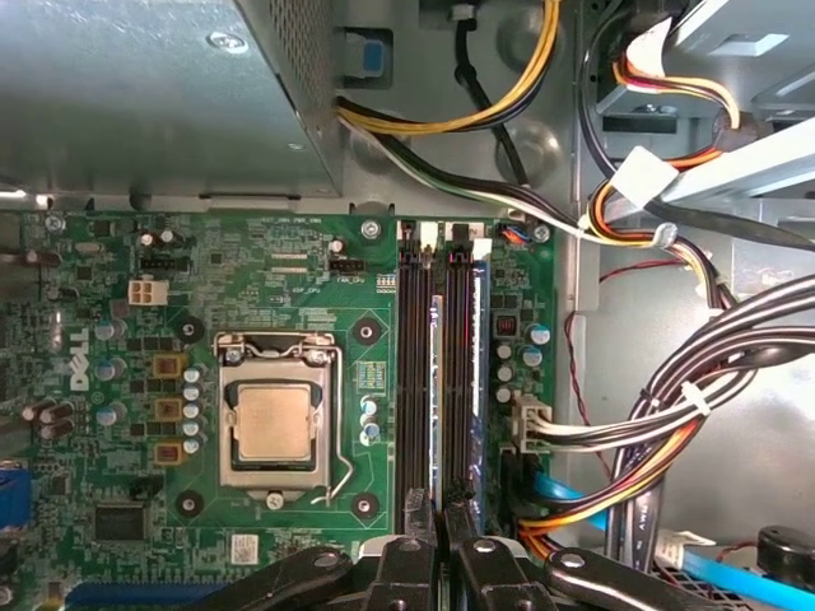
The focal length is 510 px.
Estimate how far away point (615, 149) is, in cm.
22.3
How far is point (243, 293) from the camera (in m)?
0.215
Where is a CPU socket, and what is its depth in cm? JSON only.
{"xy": [275, 407], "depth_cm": 21.1}
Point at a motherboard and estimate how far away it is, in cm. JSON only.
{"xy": [217, 387], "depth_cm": 21.2}
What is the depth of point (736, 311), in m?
0.165
